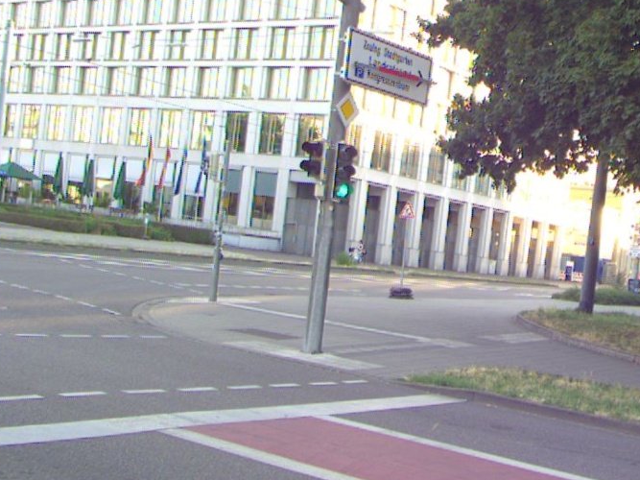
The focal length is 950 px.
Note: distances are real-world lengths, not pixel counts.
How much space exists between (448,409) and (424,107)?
20.5 feet

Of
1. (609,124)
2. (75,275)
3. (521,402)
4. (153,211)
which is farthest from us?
(153,211)

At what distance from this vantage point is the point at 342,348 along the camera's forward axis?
52.2 feet

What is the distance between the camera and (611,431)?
10.5m

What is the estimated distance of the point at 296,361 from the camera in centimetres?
1398

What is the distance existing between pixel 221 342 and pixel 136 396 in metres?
6.11

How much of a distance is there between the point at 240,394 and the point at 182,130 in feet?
234

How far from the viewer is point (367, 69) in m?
14.6

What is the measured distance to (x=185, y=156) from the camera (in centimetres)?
7053

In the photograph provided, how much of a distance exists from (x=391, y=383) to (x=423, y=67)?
5.42 m

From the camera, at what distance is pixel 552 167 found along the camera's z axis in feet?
68.6

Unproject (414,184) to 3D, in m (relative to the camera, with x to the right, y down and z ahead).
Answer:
(7.87, -4.36, 77.70)

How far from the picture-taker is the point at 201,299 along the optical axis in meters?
22.7

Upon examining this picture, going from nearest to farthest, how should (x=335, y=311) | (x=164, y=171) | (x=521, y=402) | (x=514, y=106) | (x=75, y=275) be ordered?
(x=521, y=402) → (x=514, y=106) → (x=335, y=311) → (x=75, y=275) → (x=164, y=171)

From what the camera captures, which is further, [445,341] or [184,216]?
[184,216]

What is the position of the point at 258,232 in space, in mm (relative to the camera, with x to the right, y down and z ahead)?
(-4431, -492, 73609)

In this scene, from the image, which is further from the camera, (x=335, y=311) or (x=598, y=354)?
(x=335, y=311)

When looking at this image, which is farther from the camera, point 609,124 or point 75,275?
point 75,275

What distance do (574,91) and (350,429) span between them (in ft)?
30.5

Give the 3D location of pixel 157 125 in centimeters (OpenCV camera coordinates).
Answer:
(-1306, -903, 8216)

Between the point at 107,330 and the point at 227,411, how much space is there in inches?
263

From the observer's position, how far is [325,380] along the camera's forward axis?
12333 millimetres

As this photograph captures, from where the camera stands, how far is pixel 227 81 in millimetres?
77198
